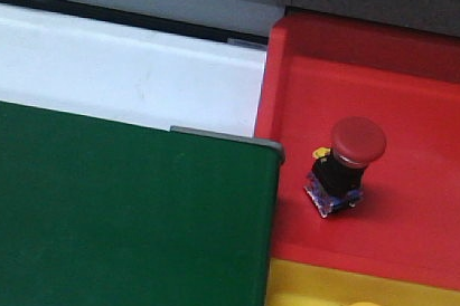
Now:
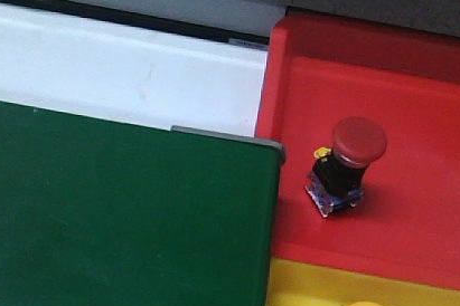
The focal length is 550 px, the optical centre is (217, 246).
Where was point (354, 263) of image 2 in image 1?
[353, 263]
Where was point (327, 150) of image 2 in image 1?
[326, 150]
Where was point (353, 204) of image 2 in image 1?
[352, 205]
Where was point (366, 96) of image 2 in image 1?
[365, 96]
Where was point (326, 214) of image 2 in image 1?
[325, 215]
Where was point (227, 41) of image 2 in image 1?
[226, 41]
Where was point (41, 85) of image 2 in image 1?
[40, 85]
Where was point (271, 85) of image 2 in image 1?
[270, 85]
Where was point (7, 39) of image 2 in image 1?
[5, 39]
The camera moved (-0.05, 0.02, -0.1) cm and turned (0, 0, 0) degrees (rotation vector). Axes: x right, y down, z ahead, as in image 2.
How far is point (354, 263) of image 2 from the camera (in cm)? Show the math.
Same point in image 1: (353, 263)
Lens distortion: small
With the camera's turn undone = (353, 263) rotated by (0, 0, 0) degrees = (353, 263)
Shift in x = 353 - 354 = -1 px, too small to triangulate
Estimated depth ≈ 37.8 cm
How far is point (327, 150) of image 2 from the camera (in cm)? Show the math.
Same point in image 1: (326, 150)
Lens distortion: small
With the camera's turn undone = (326, 150) rotated by (0, 0, 0) degrees = (326, 150)
Shift in x = 326 - 327 = -1 px, too small to triangulate
Estimated depth ≈ 41.4 cm
